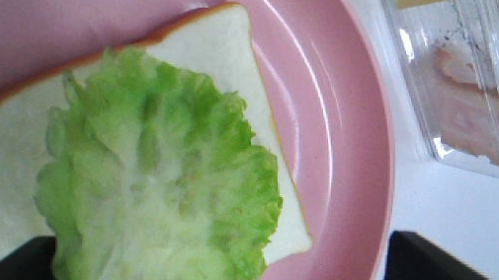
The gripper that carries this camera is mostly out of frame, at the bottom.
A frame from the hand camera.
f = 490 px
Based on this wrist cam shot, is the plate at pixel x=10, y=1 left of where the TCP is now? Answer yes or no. yes
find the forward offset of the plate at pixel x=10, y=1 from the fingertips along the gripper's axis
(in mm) Looks like 62 millimeters.
